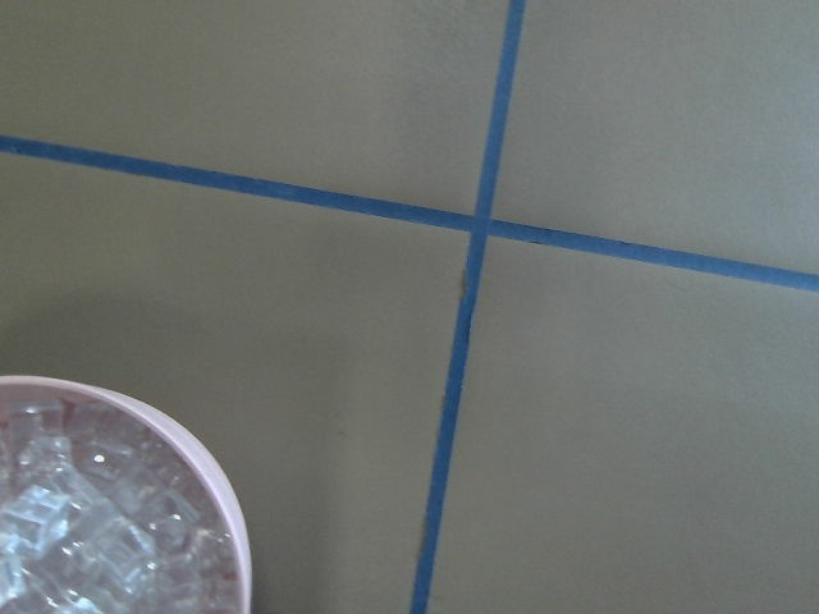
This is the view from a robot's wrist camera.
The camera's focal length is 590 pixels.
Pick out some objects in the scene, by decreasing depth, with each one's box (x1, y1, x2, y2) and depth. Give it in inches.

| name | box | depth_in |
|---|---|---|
| clear plastic cube | [0, 485, 69, 558] | 11.5 |
| pink plastic bowl | [0, 376, 252, 614] | 10.7 |

